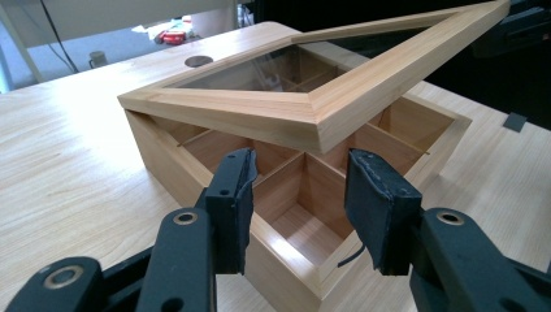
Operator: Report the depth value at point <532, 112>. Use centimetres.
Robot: Approximately 90.1 centimeters.
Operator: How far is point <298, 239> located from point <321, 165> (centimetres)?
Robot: Approximately 7.1 centimeters.
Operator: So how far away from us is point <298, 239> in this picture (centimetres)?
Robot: Approximately 24.0 centimeters.
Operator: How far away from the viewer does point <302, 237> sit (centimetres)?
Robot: Approximately 24.1 centimeters.
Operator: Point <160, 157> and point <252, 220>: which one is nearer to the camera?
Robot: Point <252, 220>.
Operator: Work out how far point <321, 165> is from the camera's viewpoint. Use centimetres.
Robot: Approximately 21.4 centimeters.
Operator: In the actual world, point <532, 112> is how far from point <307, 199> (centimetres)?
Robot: Approximately 104.6 centimeters.
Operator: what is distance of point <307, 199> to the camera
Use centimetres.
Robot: Approximately 25.0 centimeters.
